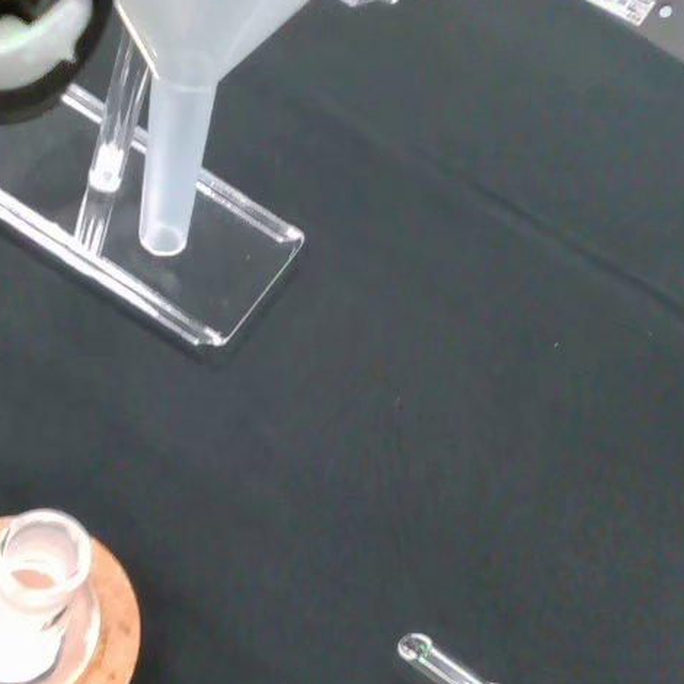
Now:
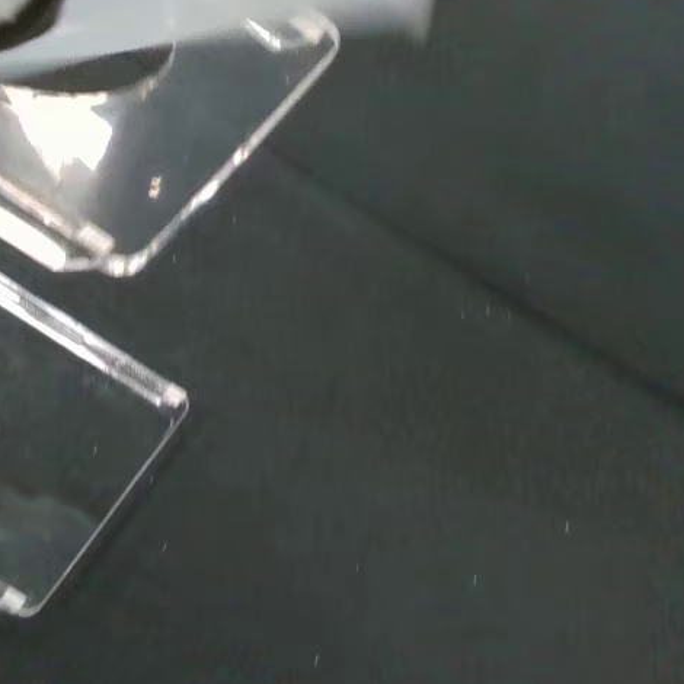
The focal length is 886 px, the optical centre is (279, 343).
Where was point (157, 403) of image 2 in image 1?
[280, 241]
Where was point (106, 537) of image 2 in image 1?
[261, 310]
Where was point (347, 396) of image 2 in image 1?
[404, 251]
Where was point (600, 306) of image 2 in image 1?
[570, 216]
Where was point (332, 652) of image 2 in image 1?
[410, 389]
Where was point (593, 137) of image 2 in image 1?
[557, 115]
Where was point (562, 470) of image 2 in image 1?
[551, 308]
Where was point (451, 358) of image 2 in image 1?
[471, 236]
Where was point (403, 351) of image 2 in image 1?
[439, 229]
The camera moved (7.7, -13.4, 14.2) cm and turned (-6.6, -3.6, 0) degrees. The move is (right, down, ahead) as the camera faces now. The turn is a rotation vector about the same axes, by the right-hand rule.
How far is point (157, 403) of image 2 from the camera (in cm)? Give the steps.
Same point in image 1: (280, 241)
Lens distortion: small
Without the rotation = (280, 241) rotated by (6.6, 3.6, 0) degrees = (336, 135)
Disparity in y = 135 - 403 = -268 px
Pixels from centre = 135 - 343 = -208 px
Depth = (focal length × move down - pixels from centre × move ahead) / disparity = (886 × (-13.4) - (-208) × 14.2) / (-268) = (-11872.4 - (-2953.6)) / (-268) = -8918.8 / (-268) = 33.3 cm
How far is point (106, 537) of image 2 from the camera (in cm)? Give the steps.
Same point in image 1: (261, 310)
Lens distortion: small
Without the rotation = (261, 310) rotated by (6.6, 3.6, 0) degrees = (317, 207)
Disparity in y = 207 - 537 = -330 px
Pixels from centre = 207 - 343 = -136 px
Depth = (focal length × move down - pixels from centre × move ahead) / disparity = (886 × (-13.4) - (-136) × 14.2) / (-330) = (-11872.4 - (-1931.2)) / (-330) = -9941.2 / (-330) = 30.1 cm
